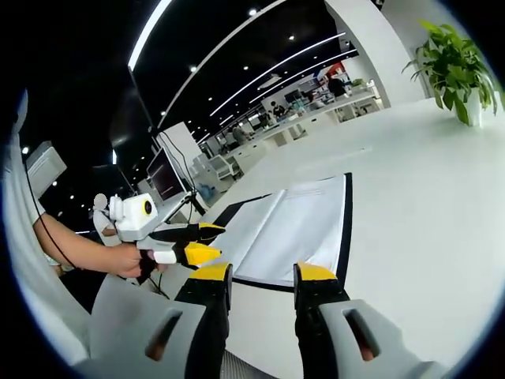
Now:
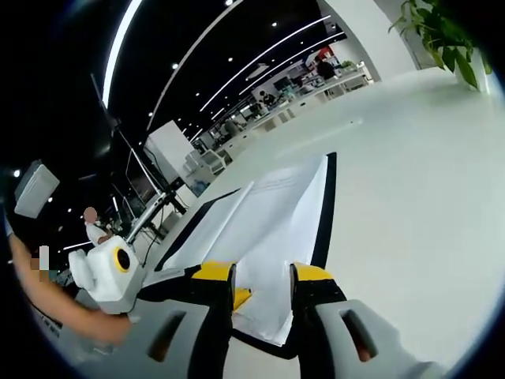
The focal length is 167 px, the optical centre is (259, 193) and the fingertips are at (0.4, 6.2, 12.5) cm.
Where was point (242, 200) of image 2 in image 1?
[277, 205]
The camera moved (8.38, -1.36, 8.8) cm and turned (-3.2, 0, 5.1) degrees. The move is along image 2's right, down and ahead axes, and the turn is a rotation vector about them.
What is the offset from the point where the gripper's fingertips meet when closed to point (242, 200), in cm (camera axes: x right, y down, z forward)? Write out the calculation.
In image 1: (277, 205)
Lens distortion: small
Without the rotation = (277, 205) rotated by (3.2, 0, -5.1) degrees = (278, 194)
Parallax in x = 278 - 242 = 36 px
Pixels from centre = 278 - 259 = 19 px
Depth = (focal length × move right - pixels from centre × move ahead) / parallax = (167 × 8.38 - 19 × 8.8) / 36 = (1399.46 - 167.2) / 36 = 1232.26 / 36 = 34.2 cm
Right of the camera ≈ -3.5 cm
Down from the camera ≈ 1.6 cm
Offset = (right, down, depth) - fingertips = (-3.5, 1.6, 34.2) - (0.4, 6.2, 12.5) = (-3.9, -4.6, 21.7) cm
Would the fingertips close on that exact spot? no
